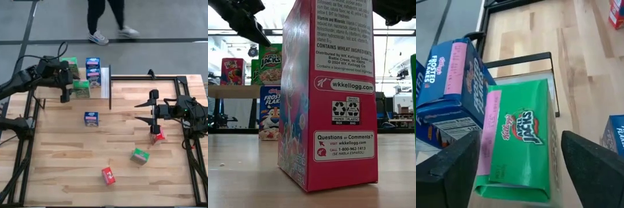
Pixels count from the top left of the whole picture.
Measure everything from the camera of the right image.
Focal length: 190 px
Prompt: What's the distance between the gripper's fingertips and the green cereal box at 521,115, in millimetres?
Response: approx 14 mm

